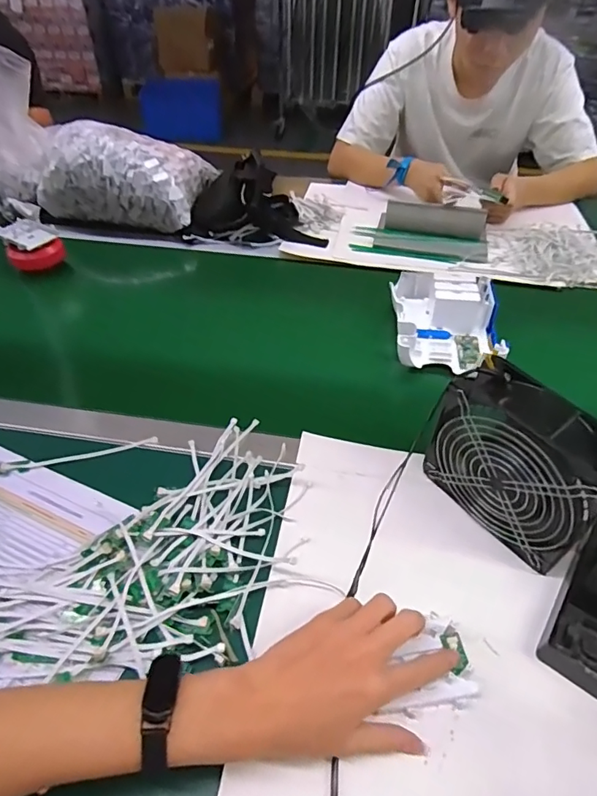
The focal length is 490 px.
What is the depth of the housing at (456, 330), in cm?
68.7
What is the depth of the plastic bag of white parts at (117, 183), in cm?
92.9
